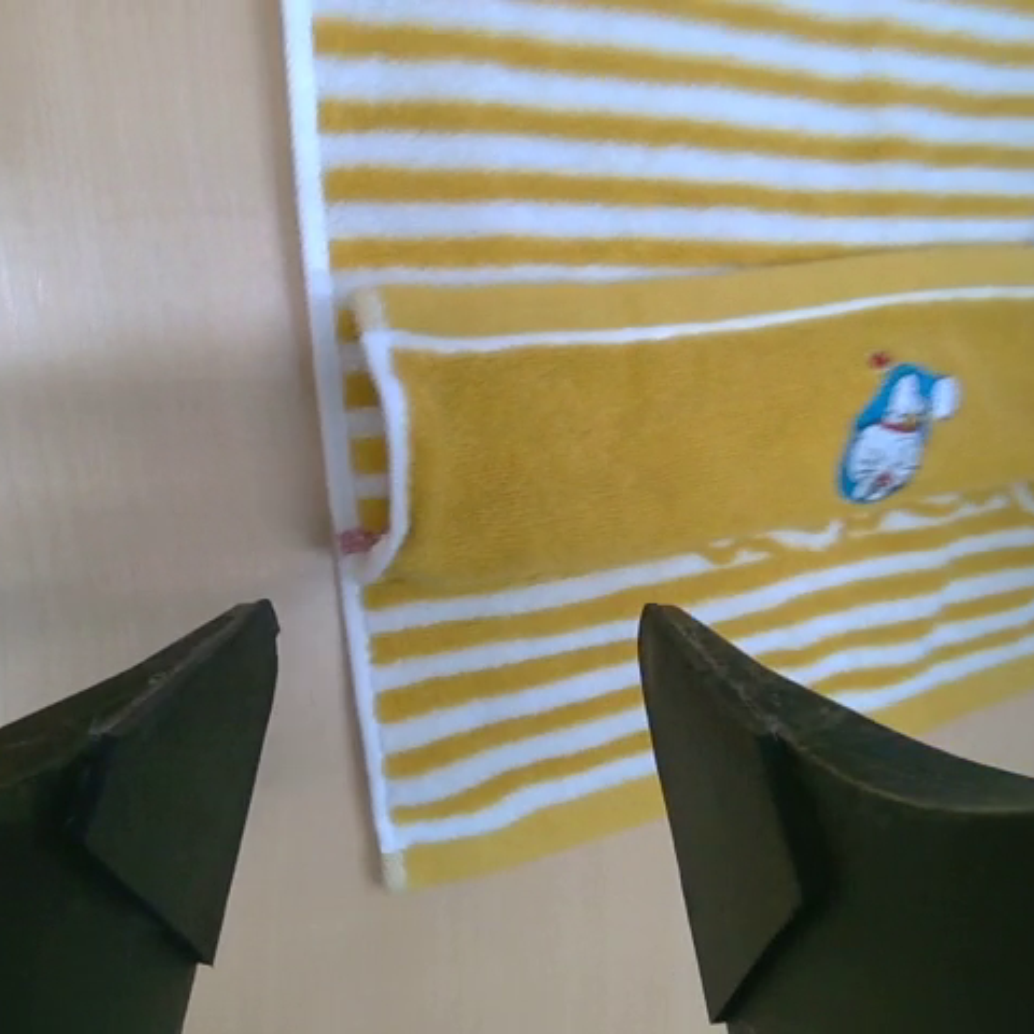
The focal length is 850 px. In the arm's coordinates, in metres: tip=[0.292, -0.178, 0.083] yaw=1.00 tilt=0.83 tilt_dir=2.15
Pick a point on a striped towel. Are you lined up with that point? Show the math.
Striped towel: at (481, 141)
Where the gripper would land if lowered straight down: (352, 553)
Gap right in the image ≈ 0.040 m
Gap up in the image ≈ 0.106 m
Image right, in the arm's axes = (cos(yaw), sin(yaw)) = (cos(1.00), sin(1.00)) = (0.540, 0.841)
Image up, in the arm's axes = (-sin(yaw), cos(yaw)) = (-0.841, 0.540)
Move = gap right × image right + gap up × image up = 0.040 × (0.540, 0.841) + 0.106 × (-0.841, 0.540) = (-0.068, 0.091) m
Goal = tip + move = (0.292, -0.178) + (-0.068, 0.091) = (0.224, -0.087) m
Length of the move = √((-0.068)² + 0.091²) = 0.114 m
Lined up (within 0.02 m)? 0.114 ≥ 0.02, so no
